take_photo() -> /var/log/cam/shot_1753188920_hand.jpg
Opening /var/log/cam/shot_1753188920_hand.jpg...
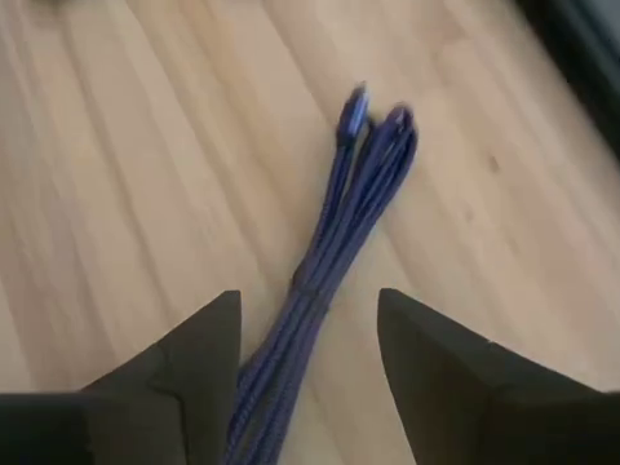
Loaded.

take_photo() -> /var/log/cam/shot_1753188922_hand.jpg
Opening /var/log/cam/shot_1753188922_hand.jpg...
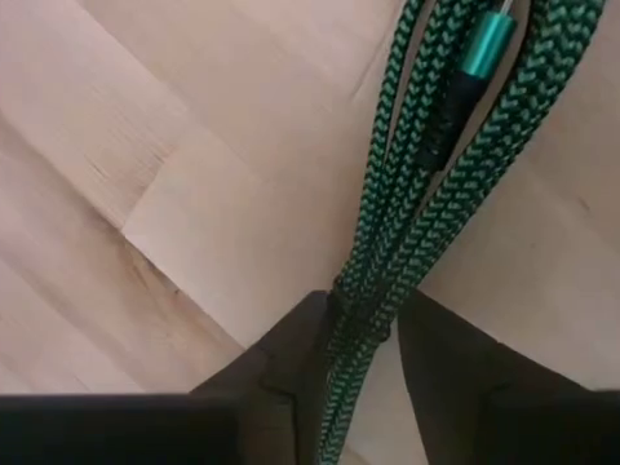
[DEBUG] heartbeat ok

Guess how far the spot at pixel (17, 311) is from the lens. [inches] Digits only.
5.6
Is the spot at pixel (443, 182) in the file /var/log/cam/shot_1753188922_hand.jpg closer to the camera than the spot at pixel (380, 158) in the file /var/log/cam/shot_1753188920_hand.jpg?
Yes.
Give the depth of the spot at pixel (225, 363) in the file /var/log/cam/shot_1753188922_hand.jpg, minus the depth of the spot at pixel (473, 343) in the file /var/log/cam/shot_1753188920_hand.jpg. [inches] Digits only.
1.7
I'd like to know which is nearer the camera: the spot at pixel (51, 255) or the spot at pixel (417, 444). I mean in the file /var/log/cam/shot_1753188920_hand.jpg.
spot at pixel (417, 444)
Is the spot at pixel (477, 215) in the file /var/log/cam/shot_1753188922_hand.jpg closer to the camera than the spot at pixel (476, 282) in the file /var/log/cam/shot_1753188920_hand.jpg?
Yes.
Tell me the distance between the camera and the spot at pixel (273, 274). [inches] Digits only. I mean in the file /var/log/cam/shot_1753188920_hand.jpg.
6.5
